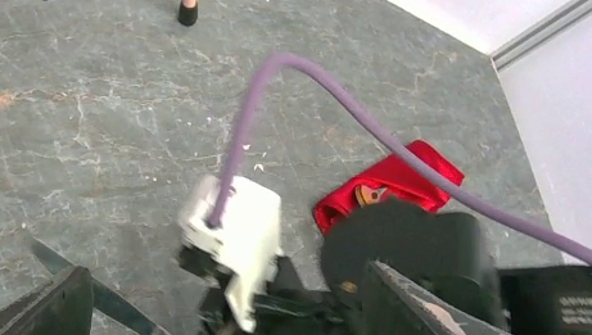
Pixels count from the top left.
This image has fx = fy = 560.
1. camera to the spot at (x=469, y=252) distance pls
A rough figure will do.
approx. 23 cm
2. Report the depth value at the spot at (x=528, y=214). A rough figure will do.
approx. 90 cm
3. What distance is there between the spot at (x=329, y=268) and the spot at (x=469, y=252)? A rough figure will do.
approx. 6 cm
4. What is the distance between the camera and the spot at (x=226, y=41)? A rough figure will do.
approx. 61 cm
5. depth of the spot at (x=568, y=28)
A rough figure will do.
approx. 104 cm
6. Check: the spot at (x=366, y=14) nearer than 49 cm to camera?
no
